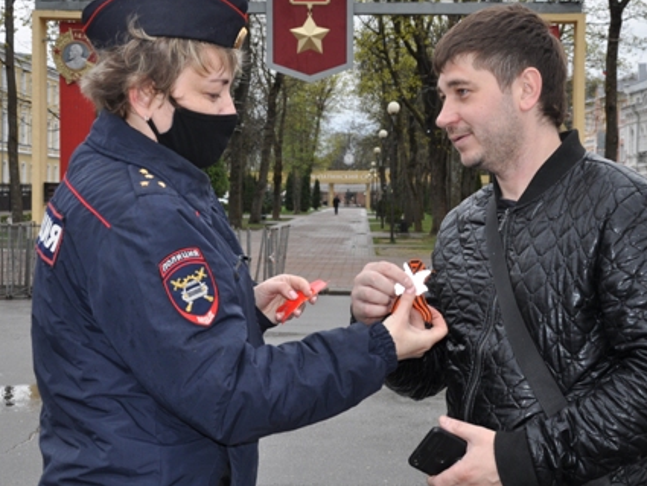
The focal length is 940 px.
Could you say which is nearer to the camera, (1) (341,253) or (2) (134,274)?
(2) (134,274)

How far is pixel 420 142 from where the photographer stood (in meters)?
49.3

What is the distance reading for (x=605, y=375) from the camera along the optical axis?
204 cm

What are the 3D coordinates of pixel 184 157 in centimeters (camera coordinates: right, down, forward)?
(-31, -19, 211)

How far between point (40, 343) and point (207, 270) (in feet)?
1.47

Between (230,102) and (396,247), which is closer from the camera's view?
(230,102)

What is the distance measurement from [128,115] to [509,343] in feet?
3.24

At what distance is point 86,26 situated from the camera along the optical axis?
214cm

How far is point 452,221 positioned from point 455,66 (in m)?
0.42

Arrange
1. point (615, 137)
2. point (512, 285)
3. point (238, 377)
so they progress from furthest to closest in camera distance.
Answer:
point (615, 137) > point (512, 285) > point (238, 377)

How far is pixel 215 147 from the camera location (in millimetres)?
2160

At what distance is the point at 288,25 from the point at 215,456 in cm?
1251

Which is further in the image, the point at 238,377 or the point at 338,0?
the point at 338,0

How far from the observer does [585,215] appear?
81.3 inches

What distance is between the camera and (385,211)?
169 ft

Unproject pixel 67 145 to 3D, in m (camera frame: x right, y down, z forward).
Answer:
(-3.89, -1.49, 14.47)

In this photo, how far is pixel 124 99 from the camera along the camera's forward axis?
206 cm

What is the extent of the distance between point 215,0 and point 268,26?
473 inches

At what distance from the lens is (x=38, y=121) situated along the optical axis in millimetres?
15843

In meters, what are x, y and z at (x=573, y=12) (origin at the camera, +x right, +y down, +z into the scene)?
(3.91, -3.60, 14.48)

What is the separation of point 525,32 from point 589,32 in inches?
1275

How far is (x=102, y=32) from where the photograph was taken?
2064 millimetres

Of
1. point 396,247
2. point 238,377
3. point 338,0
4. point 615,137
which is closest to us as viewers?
point 238,377
